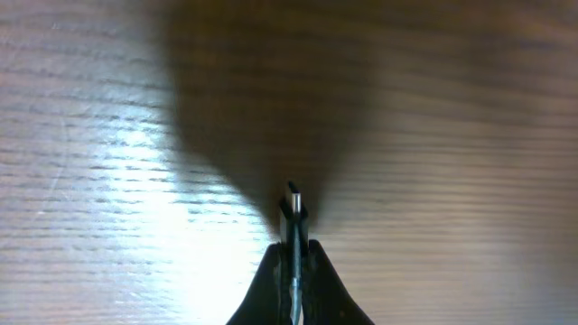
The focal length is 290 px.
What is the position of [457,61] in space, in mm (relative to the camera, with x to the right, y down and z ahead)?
(48, -28, 82)

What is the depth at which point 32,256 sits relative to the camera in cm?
9.2

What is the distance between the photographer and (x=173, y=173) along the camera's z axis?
0.086 meters

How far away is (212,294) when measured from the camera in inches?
4.38

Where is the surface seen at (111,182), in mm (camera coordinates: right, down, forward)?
(-51, 6, 84)

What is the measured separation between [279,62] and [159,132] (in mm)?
37

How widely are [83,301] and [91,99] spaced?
7.6 cm

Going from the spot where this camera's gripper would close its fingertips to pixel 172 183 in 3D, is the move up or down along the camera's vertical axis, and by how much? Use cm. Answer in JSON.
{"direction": "up", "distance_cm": 2.8}

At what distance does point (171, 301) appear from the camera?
0.361 ft

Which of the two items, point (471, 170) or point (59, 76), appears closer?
point (59, 76)

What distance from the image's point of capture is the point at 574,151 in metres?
0.103

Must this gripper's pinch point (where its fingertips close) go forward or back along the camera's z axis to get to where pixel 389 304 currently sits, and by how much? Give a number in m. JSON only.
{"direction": "forward", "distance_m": 0.035}

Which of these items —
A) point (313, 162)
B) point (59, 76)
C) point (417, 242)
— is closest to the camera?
point (59, 76)

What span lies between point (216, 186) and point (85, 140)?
3.7 centimetres

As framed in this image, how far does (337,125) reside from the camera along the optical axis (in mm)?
86

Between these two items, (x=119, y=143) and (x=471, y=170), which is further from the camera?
(x=471, y=170)

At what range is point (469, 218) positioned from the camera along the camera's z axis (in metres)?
0.112

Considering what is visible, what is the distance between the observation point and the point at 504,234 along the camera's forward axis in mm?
118

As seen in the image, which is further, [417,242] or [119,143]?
[417,242]

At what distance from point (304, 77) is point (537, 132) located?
83mm

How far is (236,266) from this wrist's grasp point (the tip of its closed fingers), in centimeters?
2.2

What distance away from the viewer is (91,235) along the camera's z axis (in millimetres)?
92

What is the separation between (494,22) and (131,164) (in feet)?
0.353

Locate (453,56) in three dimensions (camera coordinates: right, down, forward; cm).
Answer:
(4.7, -2.9, 8.1)

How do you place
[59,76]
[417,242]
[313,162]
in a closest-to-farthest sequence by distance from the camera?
[59,76]
[313,162]
[417,242]

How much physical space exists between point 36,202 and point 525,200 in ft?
0.546

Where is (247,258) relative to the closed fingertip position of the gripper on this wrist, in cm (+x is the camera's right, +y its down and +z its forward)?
(-1.4, 0.0, 1.1)
